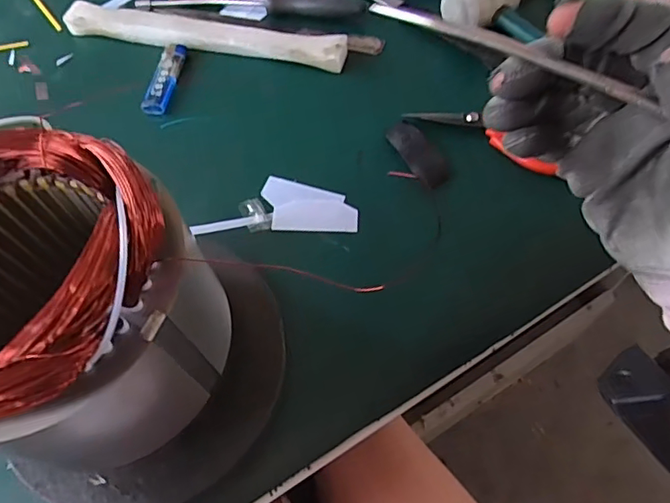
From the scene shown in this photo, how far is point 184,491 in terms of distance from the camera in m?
0.327

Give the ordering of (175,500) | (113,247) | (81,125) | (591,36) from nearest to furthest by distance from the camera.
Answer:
1. (591,36)
2. (113,247)
3. (175,500)
4. (81,125)

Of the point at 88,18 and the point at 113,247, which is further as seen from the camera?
the point at 88,18

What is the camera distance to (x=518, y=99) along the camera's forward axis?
0.212 m

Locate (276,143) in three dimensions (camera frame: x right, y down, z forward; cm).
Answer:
(-5.5, -10.2, 48.8)

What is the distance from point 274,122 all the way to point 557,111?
31.7 centimetres

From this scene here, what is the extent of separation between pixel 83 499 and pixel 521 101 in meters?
0.337

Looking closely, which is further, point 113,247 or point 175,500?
point 175,500

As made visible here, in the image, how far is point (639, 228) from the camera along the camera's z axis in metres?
0.220

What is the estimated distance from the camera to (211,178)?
0.470m

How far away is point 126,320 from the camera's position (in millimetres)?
240

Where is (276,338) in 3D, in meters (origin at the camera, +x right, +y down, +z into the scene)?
(-0.042, 0.062, 0.374)

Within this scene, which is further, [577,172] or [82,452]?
[82,452]

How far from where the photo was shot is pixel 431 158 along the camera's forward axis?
44.2cm

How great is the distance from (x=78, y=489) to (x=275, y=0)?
0.476m

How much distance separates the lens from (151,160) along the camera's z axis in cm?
47.2

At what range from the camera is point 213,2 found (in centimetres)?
56.8

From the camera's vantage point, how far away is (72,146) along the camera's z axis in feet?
0.837

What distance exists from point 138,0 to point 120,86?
0.403 feet

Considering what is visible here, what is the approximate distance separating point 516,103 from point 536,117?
1.3 centimetres

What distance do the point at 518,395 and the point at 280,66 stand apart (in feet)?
2.757

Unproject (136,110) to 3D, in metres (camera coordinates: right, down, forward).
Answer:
(-0.189, -0.134, 0.496)

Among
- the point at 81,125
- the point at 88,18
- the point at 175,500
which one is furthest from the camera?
the point at 88,18
